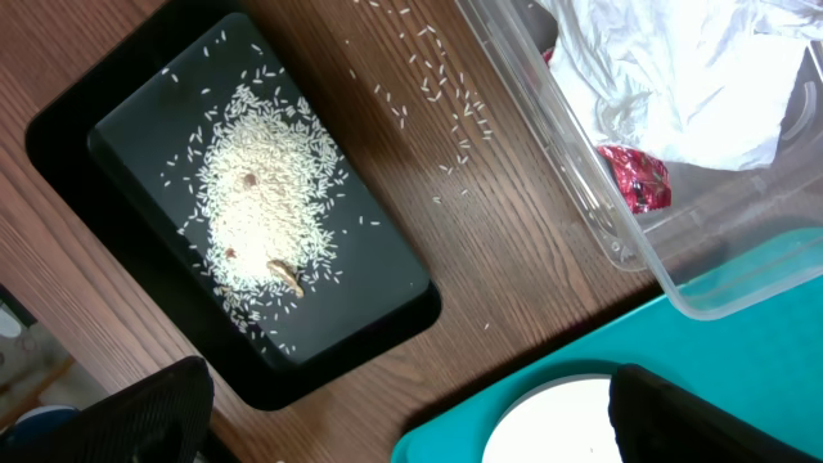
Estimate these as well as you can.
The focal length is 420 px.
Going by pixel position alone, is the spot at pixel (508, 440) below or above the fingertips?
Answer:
Below
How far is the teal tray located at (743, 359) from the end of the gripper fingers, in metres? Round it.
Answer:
0.38 metres
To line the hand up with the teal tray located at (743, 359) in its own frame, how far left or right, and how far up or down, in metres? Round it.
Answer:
0.28 metres right; 0.17 metres down
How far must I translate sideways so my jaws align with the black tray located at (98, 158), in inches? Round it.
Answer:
10 inches left
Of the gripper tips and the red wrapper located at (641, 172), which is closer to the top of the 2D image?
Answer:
The red wrapper located at (641, 172)
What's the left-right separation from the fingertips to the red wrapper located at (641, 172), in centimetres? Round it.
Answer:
15 centimetres right
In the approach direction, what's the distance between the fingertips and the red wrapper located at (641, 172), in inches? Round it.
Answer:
8 inches
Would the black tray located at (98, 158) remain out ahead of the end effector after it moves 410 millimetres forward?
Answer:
No
